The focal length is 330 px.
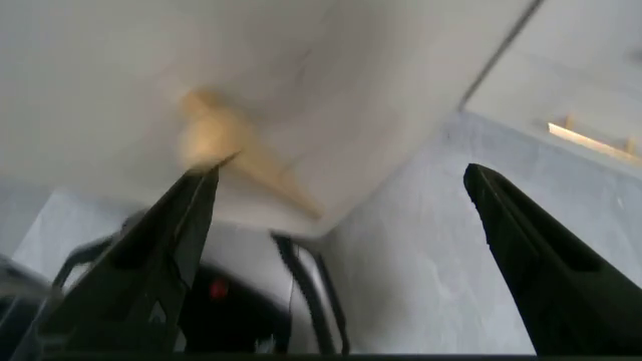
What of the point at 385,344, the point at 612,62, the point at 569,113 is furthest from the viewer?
the point at 385,344

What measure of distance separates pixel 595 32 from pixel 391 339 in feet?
2.127

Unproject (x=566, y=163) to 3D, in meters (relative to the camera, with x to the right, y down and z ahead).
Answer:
(0.582, -0.038, 0.773)

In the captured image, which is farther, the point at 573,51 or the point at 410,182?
the point at 410,182

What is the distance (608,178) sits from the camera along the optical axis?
0.761 metres

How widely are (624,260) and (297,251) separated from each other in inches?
28.90

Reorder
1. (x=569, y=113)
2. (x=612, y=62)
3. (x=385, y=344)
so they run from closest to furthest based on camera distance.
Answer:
1. (x=612, y=62)
2. (x=569, y=113)
3. (x=385, y=344)

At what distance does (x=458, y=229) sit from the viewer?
754mm

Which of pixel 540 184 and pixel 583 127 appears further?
pixel 540 184

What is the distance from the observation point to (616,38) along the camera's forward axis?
379mm

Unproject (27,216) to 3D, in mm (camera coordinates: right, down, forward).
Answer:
(-763, 95, 864)

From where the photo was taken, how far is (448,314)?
0.721 m

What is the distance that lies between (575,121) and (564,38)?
0.639 ft

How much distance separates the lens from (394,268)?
752mm

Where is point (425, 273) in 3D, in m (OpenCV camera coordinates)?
(0.240, 0.210, 0.742)

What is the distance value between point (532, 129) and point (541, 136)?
2.4 centimetres

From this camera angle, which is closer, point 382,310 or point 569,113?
point 569,113

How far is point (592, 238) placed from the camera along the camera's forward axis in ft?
2.422

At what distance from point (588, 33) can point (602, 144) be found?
0.874 feet

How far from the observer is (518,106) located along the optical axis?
22.83 inches

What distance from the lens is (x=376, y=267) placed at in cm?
75.7

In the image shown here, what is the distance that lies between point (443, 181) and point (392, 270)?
0.791ft

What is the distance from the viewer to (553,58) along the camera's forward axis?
447 mm
